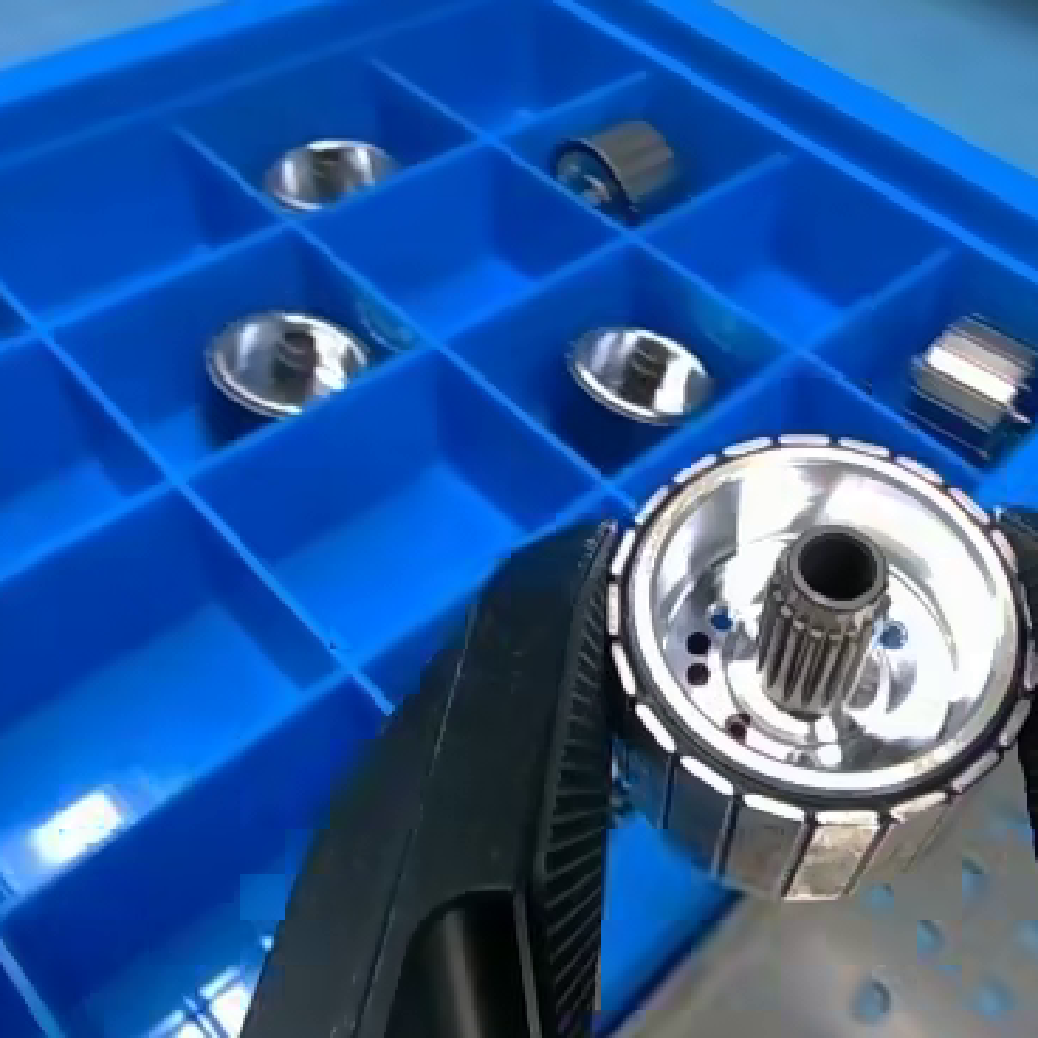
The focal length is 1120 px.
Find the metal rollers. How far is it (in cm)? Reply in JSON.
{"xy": [819, 661], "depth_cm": 8.1}
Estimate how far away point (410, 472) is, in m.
0.24
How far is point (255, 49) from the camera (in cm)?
27.0
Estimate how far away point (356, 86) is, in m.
0.29
